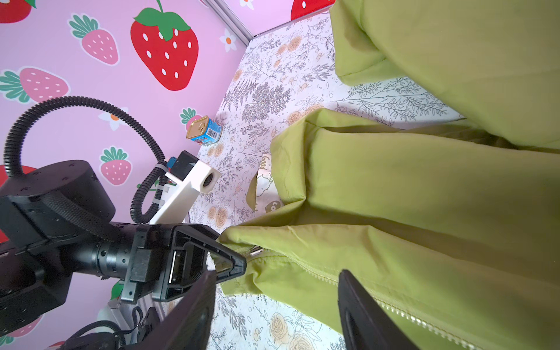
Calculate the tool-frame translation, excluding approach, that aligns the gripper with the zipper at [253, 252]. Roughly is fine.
left by 24mm; down by 95mm

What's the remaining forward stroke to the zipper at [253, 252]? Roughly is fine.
about 104mm

